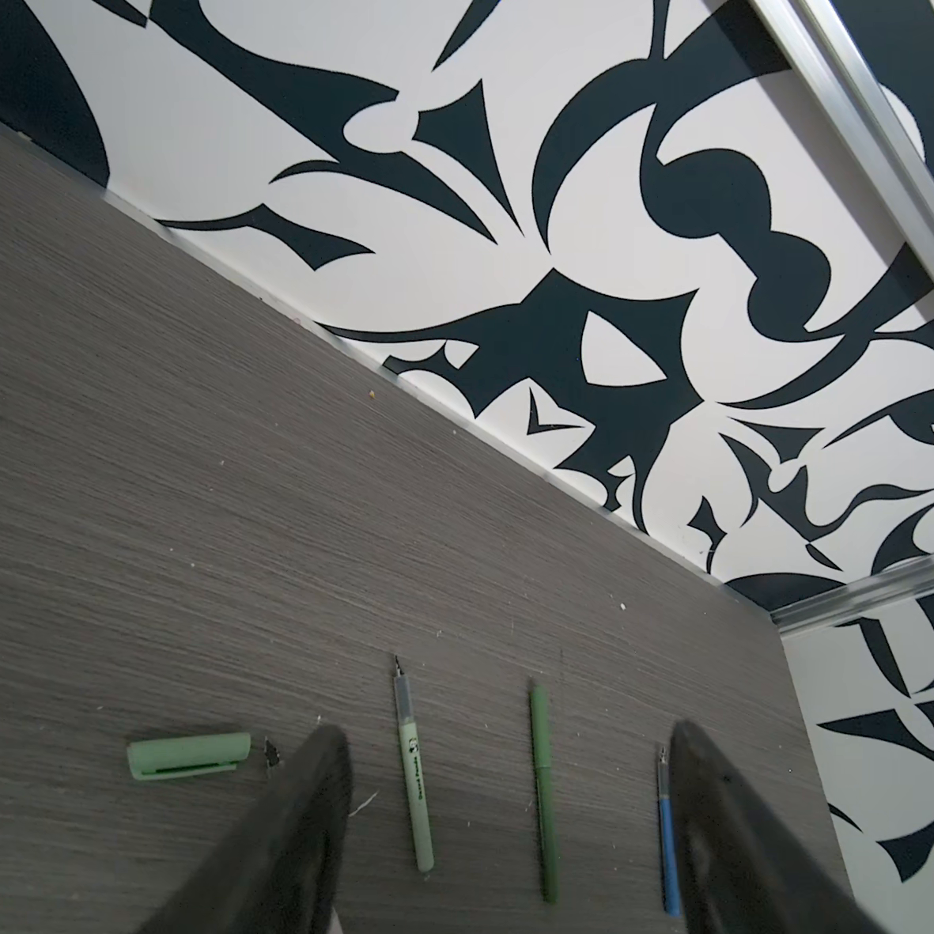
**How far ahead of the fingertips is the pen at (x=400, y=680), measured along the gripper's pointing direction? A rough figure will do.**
21 centimetres along the approach axis.

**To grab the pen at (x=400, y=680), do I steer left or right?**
I'm going with left.

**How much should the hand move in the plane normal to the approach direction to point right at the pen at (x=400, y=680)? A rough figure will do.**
Shift 7 centimetres left and 22 centimetres down.

